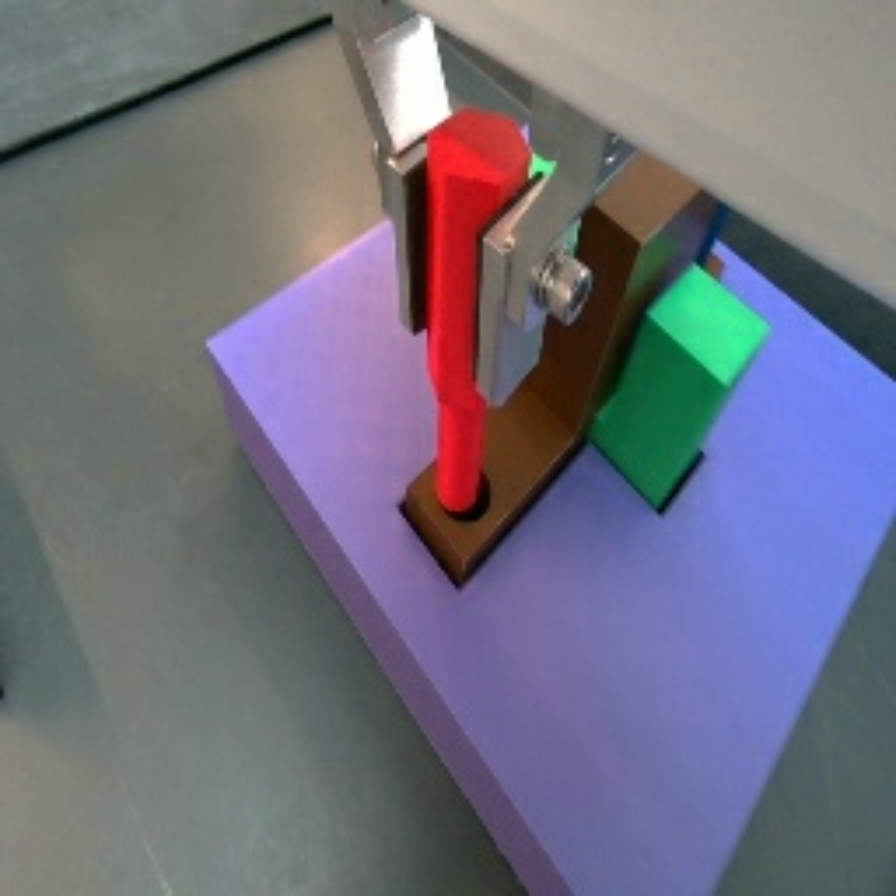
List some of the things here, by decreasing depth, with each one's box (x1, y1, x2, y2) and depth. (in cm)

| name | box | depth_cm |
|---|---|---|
| purple base board | [210, 224, 896, 896] | 17.8 |
| green rectangular block | [592, 266, 770, 508] | 17.3 |
| brown L-shaped block | [402, 154, 718, 584] | 15.6 |

